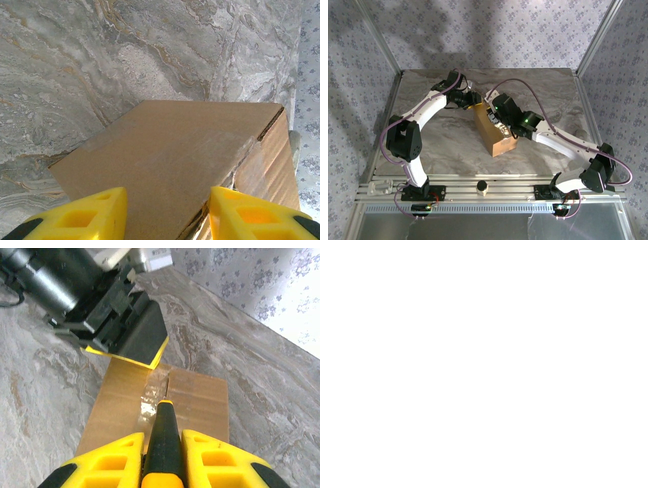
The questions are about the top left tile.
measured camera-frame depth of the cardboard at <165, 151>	13.6 cm
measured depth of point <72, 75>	19.9 cm
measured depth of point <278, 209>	6.4 cm
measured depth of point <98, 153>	17.6 cm
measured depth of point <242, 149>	11.0 cm
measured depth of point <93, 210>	7.0 cm
